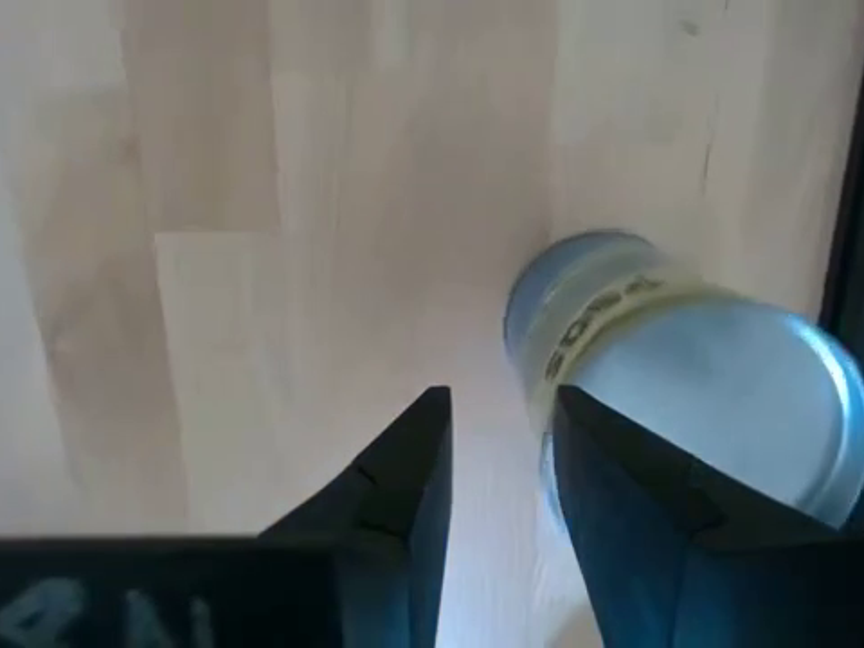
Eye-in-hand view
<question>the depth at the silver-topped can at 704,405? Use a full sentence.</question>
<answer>Looking through the camera, the silver-topped can at 704,405 is about 12 centimeters away.</answer>
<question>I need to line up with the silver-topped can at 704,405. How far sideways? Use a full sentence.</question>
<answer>Compared with the fingertips, the silver-topped can at 704,405 sits off to the side by 5 centimeters right.</answer>
